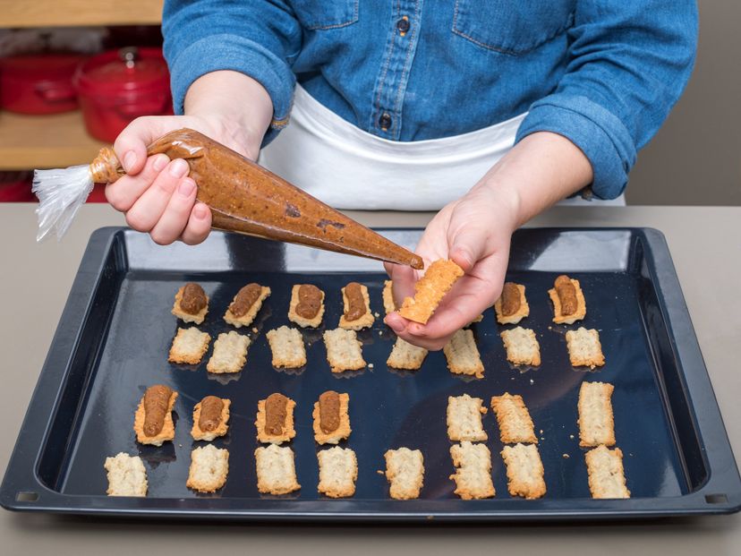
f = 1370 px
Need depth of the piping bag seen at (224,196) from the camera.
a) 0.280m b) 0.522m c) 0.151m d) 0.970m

d) 0.970m

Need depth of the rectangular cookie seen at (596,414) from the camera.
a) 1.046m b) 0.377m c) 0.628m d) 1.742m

a) 1.046m

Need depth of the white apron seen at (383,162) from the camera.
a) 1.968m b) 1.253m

b) 1.253m

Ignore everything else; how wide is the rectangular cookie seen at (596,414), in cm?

2.5cm

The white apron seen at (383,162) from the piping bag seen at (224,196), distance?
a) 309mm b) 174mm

a) 309mm

